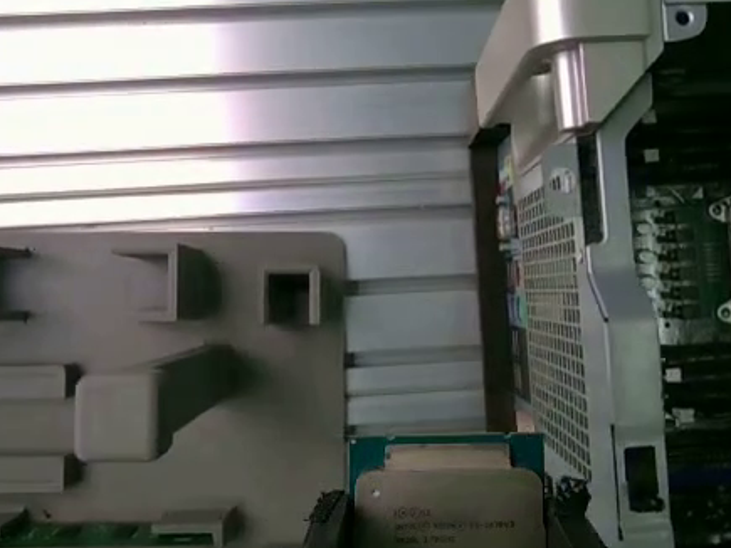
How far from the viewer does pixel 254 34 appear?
378 millimetres

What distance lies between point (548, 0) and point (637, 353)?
115mm

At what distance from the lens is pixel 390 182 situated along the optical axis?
1.230 feet

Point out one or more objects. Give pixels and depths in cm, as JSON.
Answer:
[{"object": "cpu", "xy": [447, 545], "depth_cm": 14.9}]

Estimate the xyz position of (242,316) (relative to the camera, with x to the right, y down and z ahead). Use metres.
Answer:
(-0.066, 0.023, 0.368)

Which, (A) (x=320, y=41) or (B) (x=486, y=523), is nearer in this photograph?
(B) (x=486, y=523)

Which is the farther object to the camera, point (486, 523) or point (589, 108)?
point (589, 108)

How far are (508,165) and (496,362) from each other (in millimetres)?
104

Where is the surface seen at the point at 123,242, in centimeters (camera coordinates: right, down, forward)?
(-13.1, -1.7, 37.0)

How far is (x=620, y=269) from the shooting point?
215 mm

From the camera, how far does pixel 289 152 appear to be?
14.84 inches

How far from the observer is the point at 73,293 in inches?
14.60

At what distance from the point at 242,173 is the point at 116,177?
0.230ft

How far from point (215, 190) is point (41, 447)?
16.6 cm

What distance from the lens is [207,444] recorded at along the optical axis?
36.7 cm

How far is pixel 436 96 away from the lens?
37.5cm

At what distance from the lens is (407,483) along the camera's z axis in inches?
5.89

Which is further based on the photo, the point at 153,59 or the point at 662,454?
the point at 153,59
